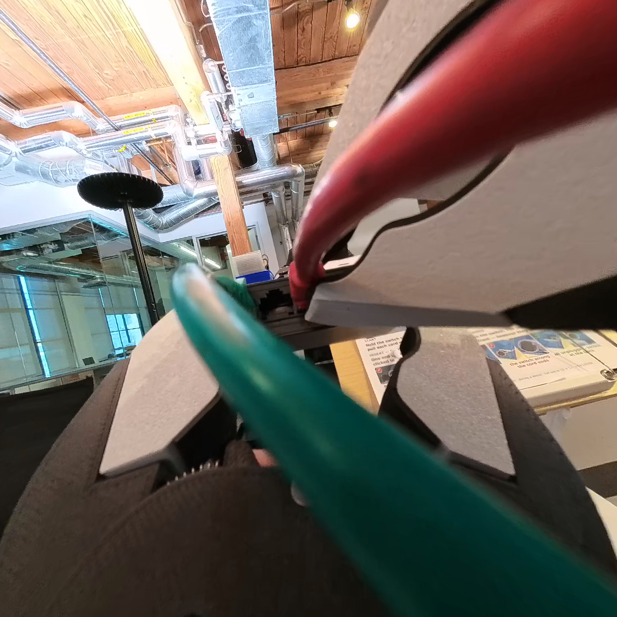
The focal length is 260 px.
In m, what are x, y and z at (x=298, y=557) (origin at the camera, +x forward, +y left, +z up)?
(0.041, 0.002, -0.039)

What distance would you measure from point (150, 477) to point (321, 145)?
180.34 inches

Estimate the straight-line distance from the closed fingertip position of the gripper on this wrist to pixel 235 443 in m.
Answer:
0.09

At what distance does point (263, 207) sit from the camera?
3935 millimetres

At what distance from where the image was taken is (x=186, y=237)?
12.738ft

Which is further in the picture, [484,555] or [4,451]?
[4,451]

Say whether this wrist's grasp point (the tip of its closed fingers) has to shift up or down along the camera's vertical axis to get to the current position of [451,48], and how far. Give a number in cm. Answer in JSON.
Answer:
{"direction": "up", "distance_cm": 3.3}

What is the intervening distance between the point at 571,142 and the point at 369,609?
6.6 cm

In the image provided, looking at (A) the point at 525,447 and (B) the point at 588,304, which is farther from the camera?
(A) the point at 525,447

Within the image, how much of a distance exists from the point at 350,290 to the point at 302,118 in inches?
167.90

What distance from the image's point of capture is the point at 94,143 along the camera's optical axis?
232.3cm

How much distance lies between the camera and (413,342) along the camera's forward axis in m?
0.09

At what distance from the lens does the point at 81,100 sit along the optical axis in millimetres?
2537

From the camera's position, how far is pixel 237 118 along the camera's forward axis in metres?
2.17

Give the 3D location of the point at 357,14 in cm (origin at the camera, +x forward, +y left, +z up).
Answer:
(229.2, -43.4, 260.5)

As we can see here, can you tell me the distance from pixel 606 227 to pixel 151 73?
3.58 metres

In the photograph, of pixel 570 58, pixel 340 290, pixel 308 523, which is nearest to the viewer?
pixel 570 58

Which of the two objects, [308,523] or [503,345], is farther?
[503,345]

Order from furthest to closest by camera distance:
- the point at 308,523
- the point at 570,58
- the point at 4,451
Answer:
the point at 4,451
the point at 308,523
the point at 570,58

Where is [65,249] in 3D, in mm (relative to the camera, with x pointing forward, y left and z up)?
(4124, 3873, 945)

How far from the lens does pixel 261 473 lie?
51mm

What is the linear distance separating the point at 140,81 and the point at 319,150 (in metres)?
2.29

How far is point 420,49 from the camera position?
4.5 cm

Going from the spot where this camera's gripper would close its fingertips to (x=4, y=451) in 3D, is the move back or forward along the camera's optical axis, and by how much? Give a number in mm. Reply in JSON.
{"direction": "forward", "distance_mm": 631}

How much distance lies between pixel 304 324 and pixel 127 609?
0.08 m

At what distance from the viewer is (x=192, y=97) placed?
6.959 ft

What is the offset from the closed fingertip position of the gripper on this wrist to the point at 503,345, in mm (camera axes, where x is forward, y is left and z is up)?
(182, -244, -57)
